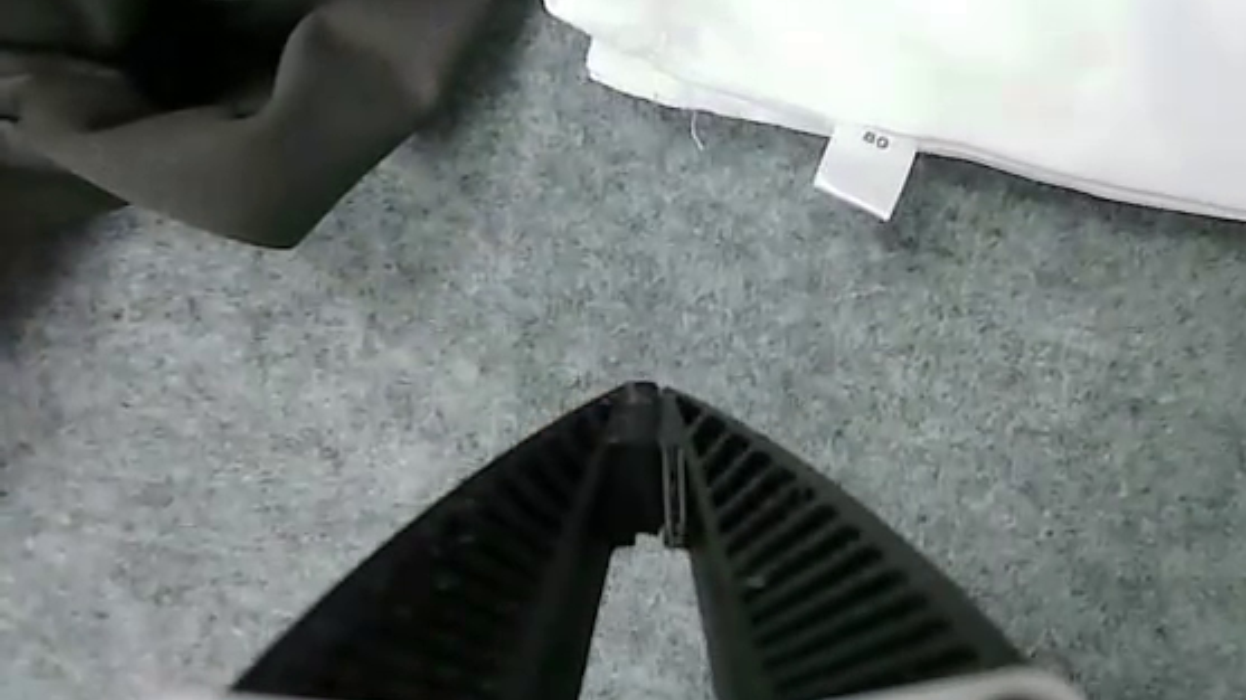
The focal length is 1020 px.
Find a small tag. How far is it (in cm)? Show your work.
Pixel: (866, 171)
Edge pixels: (824, 150), (905, 182)
Size in the image = sqrt((905 - 824)**2 + (182 - 150)**2) = 87 px
Real size ~ 1.6 cm
Distance from the camera = focal length * real size / size in the image = 1020 * 1.6 / 87 = 18.8 cm
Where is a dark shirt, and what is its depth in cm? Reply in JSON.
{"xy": [249, 21], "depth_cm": 17.5}
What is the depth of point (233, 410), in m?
0.206
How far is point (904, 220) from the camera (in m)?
0.196
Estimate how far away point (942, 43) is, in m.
0.182
